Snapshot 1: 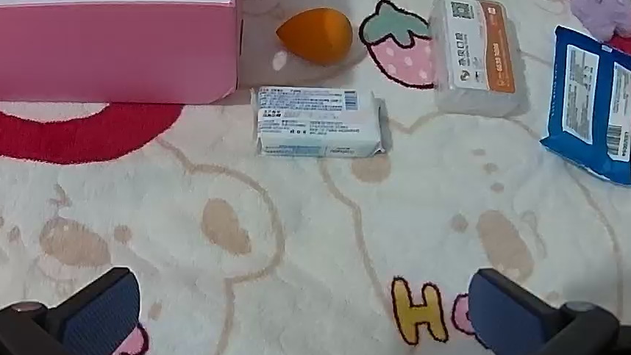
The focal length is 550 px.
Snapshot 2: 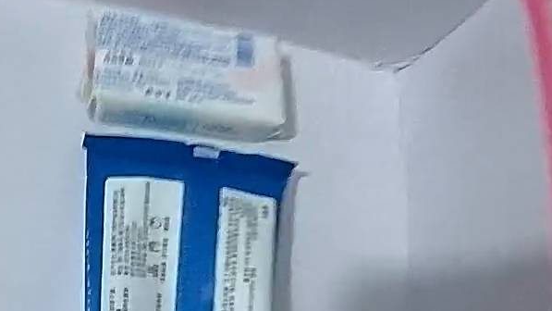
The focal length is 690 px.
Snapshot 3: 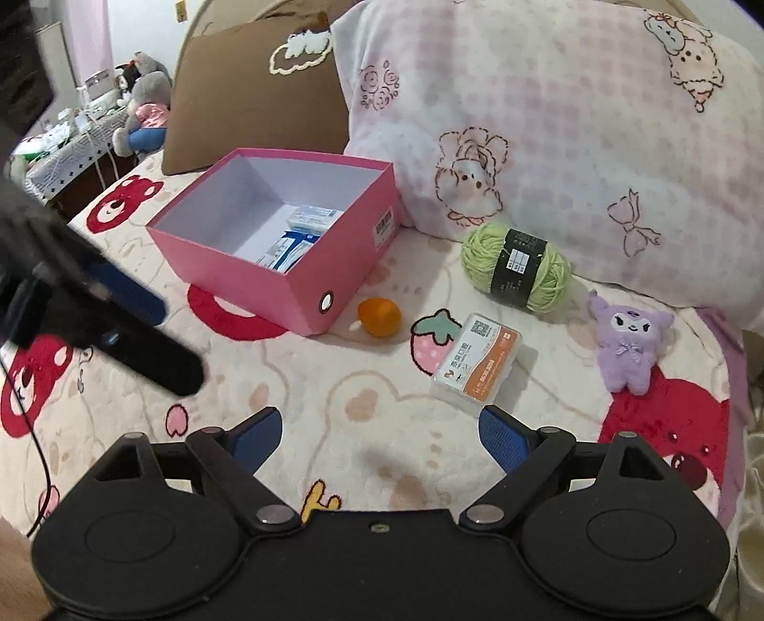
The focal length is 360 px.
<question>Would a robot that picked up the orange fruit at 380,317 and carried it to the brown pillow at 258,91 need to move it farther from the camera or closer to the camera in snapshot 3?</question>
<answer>farther</answer>
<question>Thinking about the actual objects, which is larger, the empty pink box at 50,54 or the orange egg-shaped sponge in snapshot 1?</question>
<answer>the empty pink box</answer>
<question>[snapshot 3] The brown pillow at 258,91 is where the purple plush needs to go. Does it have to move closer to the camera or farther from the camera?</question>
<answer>farther</answer>
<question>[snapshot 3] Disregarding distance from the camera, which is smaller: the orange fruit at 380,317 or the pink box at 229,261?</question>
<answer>the orange fruit</answer>
